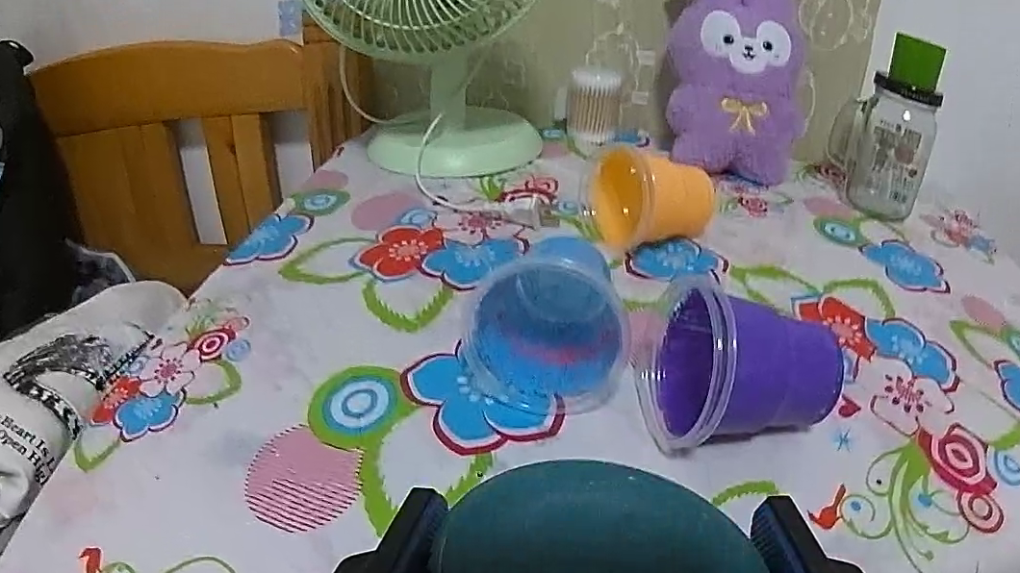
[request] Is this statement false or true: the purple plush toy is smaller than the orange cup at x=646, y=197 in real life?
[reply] false
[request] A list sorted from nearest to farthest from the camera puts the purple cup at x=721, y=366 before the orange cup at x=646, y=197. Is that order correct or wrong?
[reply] correct
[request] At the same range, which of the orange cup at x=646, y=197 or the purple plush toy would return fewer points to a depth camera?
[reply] the orange cup
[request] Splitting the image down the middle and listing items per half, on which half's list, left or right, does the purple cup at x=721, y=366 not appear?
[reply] left
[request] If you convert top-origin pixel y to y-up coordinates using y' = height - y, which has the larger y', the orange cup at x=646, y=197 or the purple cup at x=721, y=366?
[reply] the orange cup
